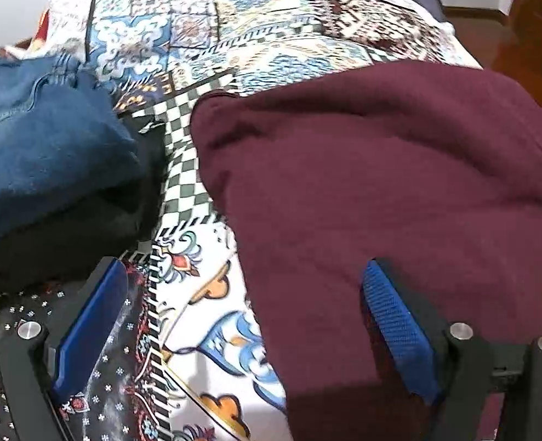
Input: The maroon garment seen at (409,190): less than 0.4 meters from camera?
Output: Yes.
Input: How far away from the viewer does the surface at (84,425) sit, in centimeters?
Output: 20.8 centimeters.
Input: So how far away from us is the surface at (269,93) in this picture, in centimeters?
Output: 20.7 centimeters.
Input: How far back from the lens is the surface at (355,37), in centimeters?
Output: 45.4 centimeters.
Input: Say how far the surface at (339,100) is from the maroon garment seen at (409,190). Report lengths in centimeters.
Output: 7.0 centimeters.
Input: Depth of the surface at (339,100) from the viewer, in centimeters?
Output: 19.4 centimeters.
